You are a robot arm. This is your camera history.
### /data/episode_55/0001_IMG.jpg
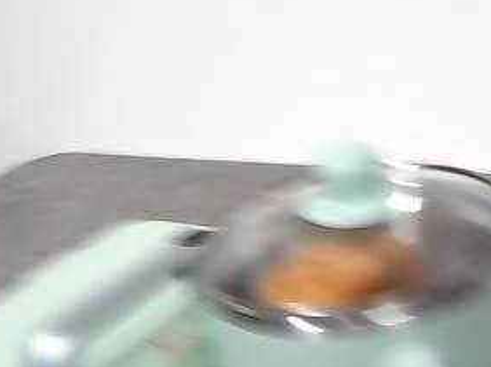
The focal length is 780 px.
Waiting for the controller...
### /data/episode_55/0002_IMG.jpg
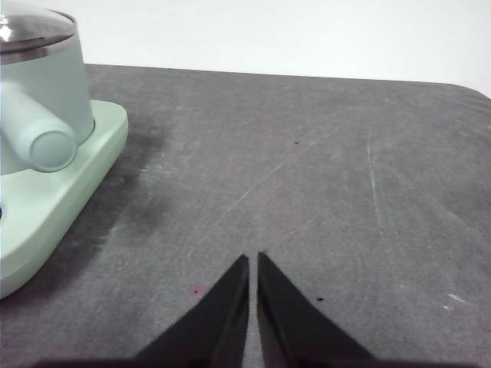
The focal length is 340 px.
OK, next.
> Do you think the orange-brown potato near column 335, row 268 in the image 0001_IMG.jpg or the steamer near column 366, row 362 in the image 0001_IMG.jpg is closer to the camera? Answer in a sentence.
Looking at the orange-brown potato near column 335, row 268 in the image 0001_IMG.jpg and the steamer near column 366, row 362 in the image 0001_IMG.jpg, what sits nearer the lens is the steamer.
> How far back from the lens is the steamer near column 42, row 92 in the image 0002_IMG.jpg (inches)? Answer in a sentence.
Relative to the camera, the steamer near column 42, row 92 in the image 0002_IMG.jpg sits at a depth of 10.0 in.
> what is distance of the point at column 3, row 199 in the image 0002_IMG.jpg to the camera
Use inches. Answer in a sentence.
Along the camera's viewing axis, the point at column 3, row 199 in the image 0002_IMG.jpg is 9.4 in out.
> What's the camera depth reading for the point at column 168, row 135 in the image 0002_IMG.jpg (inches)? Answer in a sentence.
The distance between the lens and the point at column 168, row 135 in the image 0002_IMG.jpg is 17.9 in.
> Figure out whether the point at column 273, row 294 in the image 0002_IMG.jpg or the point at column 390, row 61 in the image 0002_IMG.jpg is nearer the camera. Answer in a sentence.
Between the point at column 390, row 61 in the image 0002_IMG.jpg and the point at column 273, row 294 in the image 0002_IMG.jpg, the one closer to the camera is the point at column 273, row 294 in the image 0002_IMG.jpg.
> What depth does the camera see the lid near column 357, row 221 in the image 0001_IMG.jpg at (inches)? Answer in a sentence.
The range from the camera to the lid near column 357, row 221 in the image 0001_IMG.jpg is 13.8 in.
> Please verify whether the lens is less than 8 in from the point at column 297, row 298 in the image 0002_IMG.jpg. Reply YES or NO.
YES.
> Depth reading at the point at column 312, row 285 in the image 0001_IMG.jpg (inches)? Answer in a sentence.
The point at column 312, row 285 in the image 0001_IMG.jpg appears at a camera distance of 14.1 in.
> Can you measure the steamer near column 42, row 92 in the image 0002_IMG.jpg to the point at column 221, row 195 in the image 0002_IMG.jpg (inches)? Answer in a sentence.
From the steamer near column 42, row 92 in the image 0002_IMG.jpg to the point at column 221, row 195 in the image 0002_IMG.jpg it is 6.9 in.
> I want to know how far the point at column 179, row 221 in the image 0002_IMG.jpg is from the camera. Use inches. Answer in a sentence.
The point at column 179, row 221 in the image 0002_IMG.jpg has a depth from the camera of 12.4 in.
